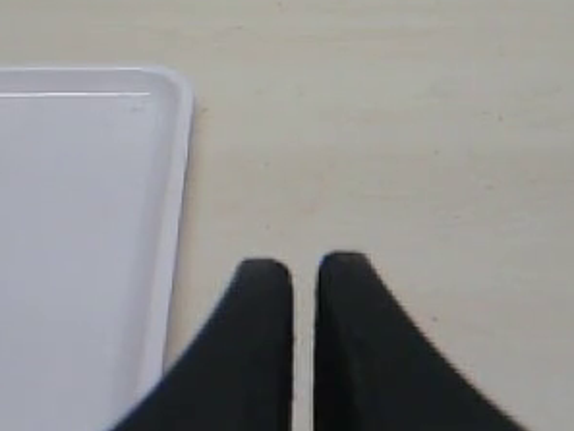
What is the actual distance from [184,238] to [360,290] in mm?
278

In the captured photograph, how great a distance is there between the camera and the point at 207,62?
47.6 centimetres

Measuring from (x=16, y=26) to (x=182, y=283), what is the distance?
0.708ft

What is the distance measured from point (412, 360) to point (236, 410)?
18 millimetres

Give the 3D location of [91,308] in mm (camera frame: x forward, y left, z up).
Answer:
(354, 71, -33)

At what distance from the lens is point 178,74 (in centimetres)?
45.1

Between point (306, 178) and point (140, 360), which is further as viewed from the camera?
point (306, 178)

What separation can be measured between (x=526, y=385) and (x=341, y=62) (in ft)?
0.676

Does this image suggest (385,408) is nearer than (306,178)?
Yes

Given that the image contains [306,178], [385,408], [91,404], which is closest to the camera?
[385,408]

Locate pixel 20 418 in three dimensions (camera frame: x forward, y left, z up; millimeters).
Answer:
(318, 86, -65)

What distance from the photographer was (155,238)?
0.379 meters

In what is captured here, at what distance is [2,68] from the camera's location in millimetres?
454

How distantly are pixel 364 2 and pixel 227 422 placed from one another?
46.9 cm

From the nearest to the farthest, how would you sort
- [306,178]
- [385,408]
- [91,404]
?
1. [385,408]
2. [91,404]
3. [306,178]

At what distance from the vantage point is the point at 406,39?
495mm

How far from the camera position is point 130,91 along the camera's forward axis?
1.484 feet

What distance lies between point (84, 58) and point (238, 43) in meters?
0.080

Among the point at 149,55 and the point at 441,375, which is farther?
the point at 149,55

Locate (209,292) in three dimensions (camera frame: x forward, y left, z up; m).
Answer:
(0.358, 0.029, -0.028)

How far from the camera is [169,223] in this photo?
376mm

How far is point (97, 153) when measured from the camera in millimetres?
420

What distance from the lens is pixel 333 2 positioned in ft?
1.721
